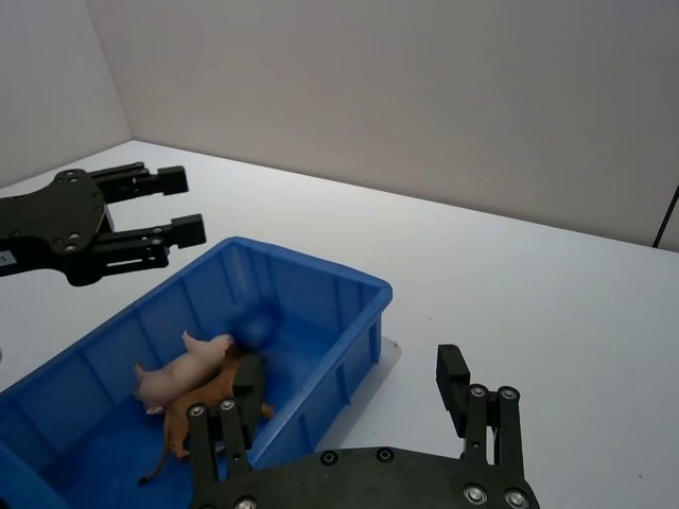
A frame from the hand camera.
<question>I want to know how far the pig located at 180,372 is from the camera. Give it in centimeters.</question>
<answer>31.6 cm from the camera.</answer>
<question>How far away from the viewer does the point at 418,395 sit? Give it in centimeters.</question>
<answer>32.6 cm.</answer>
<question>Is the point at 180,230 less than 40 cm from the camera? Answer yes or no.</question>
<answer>Yes.</answer>
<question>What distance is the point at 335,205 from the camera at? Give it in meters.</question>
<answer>I'd say 0.585 m.</answer>
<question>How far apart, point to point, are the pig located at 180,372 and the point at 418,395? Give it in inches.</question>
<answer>approx 7.2 in</answer>
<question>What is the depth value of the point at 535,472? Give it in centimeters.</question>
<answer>Looks like 27.2 cm.</answer>
